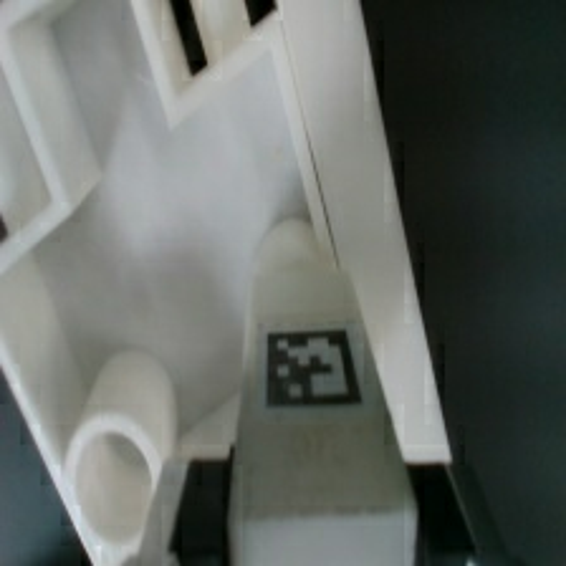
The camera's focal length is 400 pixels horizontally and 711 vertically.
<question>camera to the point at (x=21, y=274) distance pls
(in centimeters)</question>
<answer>Roughly 13.4cm from the viewpoint.</answer>
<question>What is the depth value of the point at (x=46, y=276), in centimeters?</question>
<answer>Estimated at 14.3cm.</answer>
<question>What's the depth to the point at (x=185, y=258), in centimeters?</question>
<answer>It's about 14.6cm away.</answer>
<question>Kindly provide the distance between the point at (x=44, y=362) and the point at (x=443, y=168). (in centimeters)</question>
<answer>The distance is about 14.6cm.</answer>
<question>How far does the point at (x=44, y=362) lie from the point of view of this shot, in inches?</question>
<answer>Roughly 5.3in from the viewpoint.</answer>
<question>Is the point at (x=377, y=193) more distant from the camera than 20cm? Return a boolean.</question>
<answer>false</answer>
